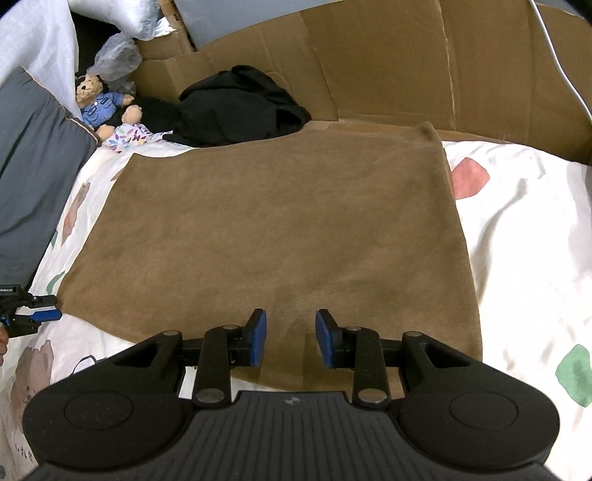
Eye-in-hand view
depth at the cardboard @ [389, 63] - 31 centimeters.
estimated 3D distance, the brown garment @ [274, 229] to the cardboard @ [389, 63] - 30 centimeters.
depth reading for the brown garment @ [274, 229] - 28 centimeters.
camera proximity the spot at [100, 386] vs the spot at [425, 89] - The spot at [100, 386].
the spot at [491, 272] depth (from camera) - 18 centimeters.
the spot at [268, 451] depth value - 4 centimeters.
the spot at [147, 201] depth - 41 centimeters.
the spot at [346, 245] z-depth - 24 centimeters.
